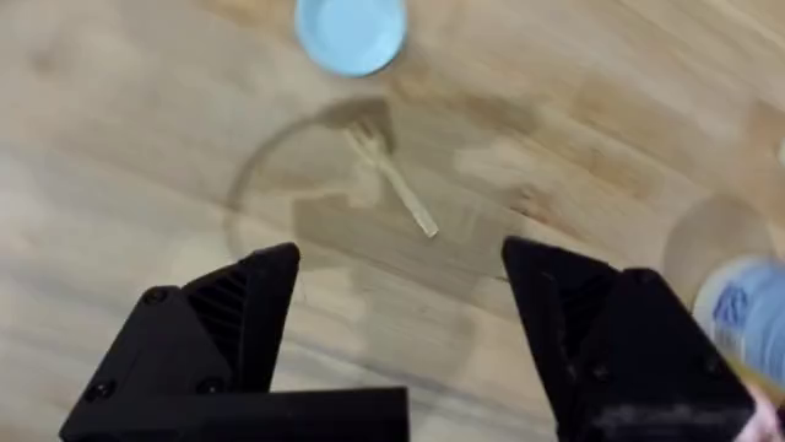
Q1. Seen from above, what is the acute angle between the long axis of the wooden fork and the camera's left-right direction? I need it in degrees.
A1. 51

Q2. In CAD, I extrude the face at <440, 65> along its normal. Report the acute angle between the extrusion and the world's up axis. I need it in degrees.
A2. 0

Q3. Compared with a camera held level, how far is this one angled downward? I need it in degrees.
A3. 76

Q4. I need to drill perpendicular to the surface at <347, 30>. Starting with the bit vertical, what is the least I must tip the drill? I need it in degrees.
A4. 2

